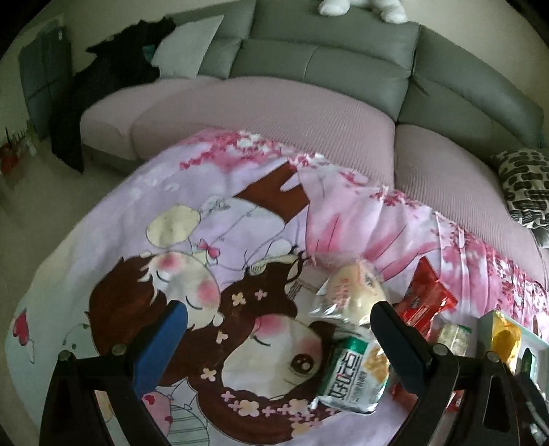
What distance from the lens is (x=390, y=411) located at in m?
0.125

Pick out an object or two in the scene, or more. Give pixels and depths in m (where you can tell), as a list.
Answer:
- cartoon-print pink cloth (242,215): 0.250 m
- red packet (423,301): 0.159 m
- green-and-white cracker pack (354,374): 0.136 m
- patterned pillow (535,182)
- grey sofa (333,67): 0.701 m

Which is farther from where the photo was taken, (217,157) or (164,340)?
(217,157)

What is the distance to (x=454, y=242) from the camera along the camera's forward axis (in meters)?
0.267

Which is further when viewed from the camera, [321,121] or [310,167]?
[321,121]

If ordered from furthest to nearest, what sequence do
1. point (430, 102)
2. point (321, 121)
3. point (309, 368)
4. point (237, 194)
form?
1. point (430, 102)
2. point (321, 121)
3. point (237, 194)
4. point (309, 368)

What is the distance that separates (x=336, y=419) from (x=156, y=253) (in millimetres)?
238

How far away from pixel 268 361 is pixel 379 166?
1.354 feet

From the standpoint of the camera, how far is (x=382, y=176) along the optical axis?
402 mm

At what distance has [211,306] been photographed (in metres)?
0.187

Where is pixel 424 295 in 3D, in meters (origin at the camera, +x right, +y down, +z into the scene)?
(0.138, 0.063, 0.162)

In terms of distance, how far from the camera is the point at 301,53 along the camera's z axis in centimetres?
72.6

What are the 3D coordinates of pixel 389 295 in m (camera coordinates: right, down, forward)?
(0.124, 0.077, 0.207)

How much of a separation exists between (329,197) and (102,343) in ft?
1.030

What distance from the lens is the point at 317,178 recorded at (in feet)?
1.035

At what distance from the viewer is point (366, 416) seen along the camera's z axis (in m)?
0.125

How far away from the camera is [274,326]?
7.18 inches

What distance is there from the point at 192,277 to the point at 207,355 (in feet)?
0.250
